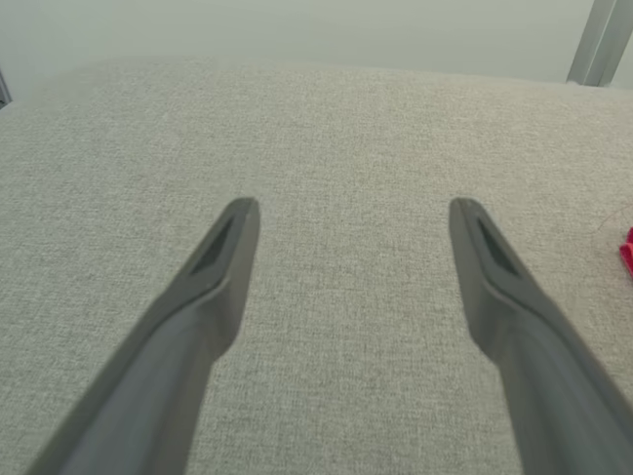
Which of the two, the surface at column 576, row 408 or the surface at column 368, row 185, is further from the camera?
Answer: the surface at column 368, row 185
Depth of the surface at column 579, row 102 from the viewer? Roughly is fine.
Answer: approx. 0.39 m
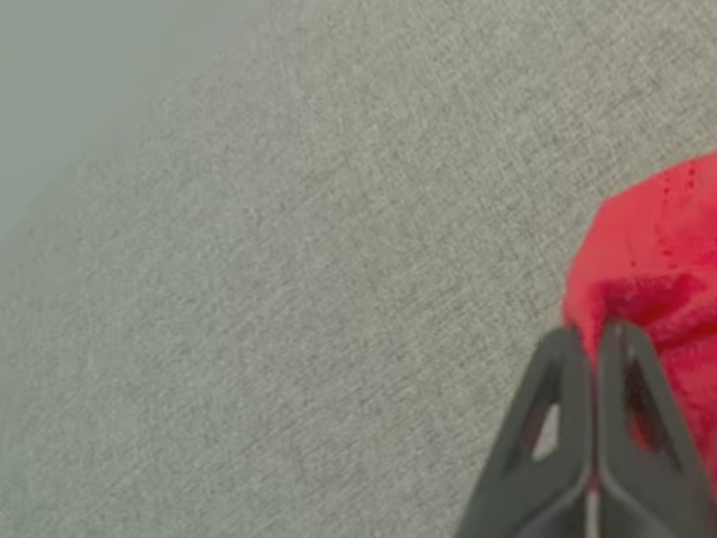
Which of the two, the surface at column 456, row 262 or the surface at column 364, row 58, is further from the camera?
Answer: the surface at column 364, row 58
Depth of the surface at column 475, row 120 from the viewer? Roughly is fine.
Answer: approx. 0.20 m
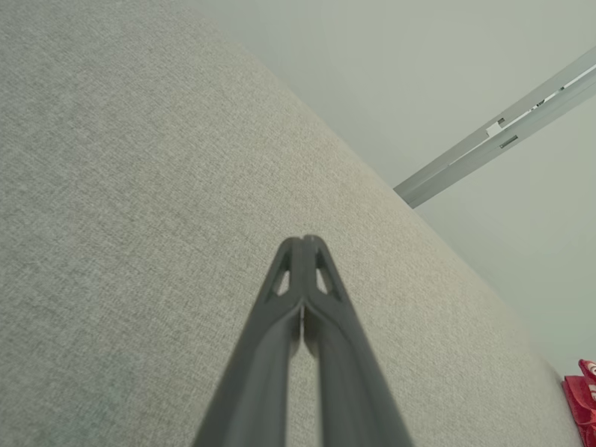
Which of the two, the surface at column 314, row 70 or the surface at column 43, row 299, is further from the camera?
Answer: the surface at column 314, row 70
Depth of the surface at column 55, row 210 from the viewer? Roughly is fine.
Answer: approx. 0.15 m
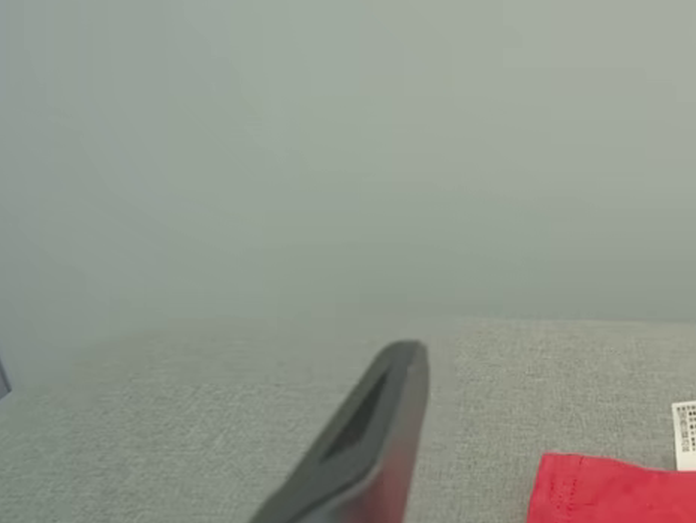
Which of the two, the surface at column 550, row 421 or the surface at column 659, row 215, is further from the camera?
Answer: the surface at column 659, row 215
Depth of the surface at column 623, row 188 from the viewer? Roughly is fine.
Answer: approx. 0.70 m
